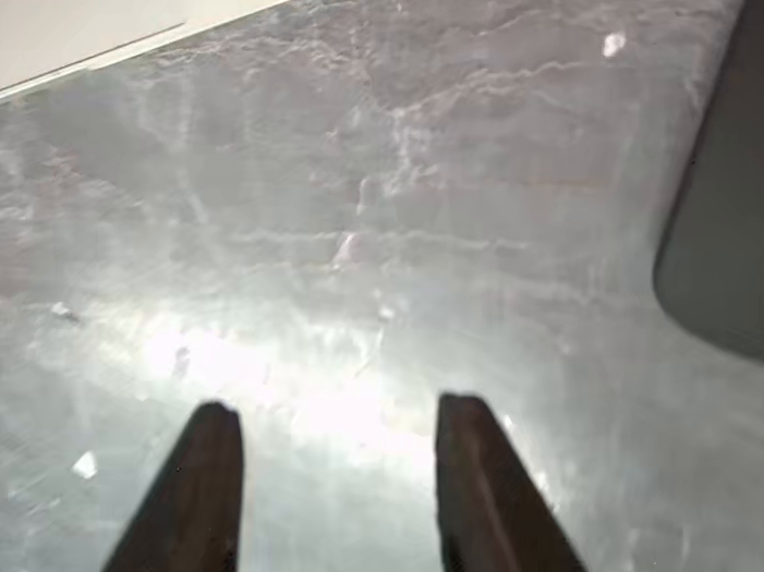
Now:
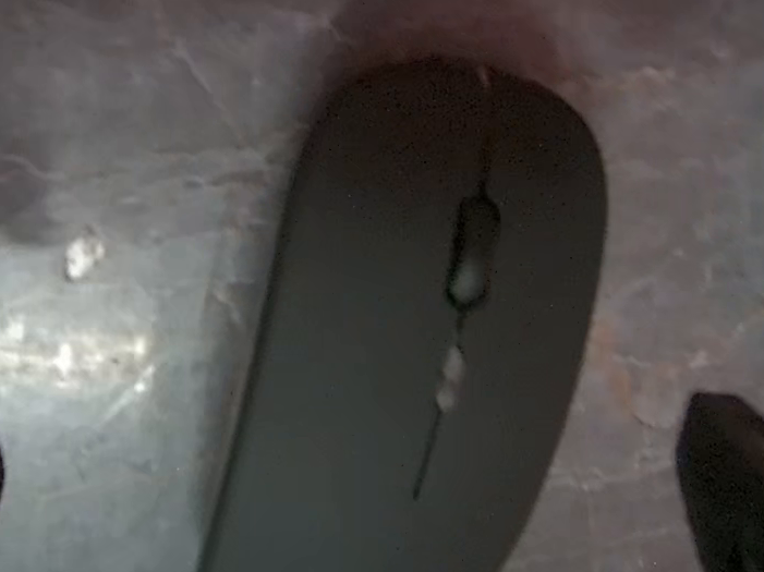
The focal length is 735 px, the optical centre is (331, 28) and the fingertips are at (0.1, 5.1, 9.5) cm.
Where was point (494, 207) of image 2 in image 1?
out of view
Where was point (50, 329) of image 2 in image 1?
[588, 84]
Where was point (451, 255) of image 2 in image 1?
out of view
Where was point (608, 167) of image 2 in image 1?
out of view
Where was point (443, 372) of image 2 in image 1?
out of view
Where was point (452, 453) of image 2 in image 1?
out of view
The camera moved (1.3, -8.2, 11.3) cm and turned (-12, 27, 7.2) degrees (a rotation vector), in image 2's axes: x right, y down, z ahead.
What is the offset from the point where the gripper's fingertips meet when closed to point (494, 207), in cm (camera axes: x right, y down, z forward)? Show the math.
Same point in image 1: out of view, so can't triangulate
Estimated depth ≈ 12.2 cm
Right of the camera ≈ 2.7 cm
Down from the camera ≈ 2.8 cm
From the fingertips = (right, down, depth) - fingertips = (2.7, 2.8, 12.2) - (0.1, 5.1, 9.5) = (2.6, -2.3, 2.7) cm
Between the fingers? no
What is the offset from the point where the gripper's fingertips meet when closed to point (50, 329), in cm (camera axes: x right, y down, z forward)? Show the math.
Same point in image 1: (588, 84)
Lens distortion: small
Without the rotation = (588, 84) rotated by (12, -27, -7.2) degrees = (227, -82)
Disparity in y = -82 - 329 = -411 px
Pixels from centre = -82 - 28 = -110 px
Depth = (focal length × move down - pixels from centre × move ahead) / disparity = (735 × (-8.2) - (-110) × 11.3) / (-411) = (-6027 - (-1243)) / (-411) = -4784 / (-411) = 11.6 cm
Right of the camera ≈ -4.5 cm
Down from the camera ≈ 4.5 cm
From the fingertips = (right, down, depth) - fingertips = (-4.5, 4.5, 11.6) - (0.1, 5.1, 9.5) = (-4.6, -0.6, 2.1) cm
Between the fingers? no
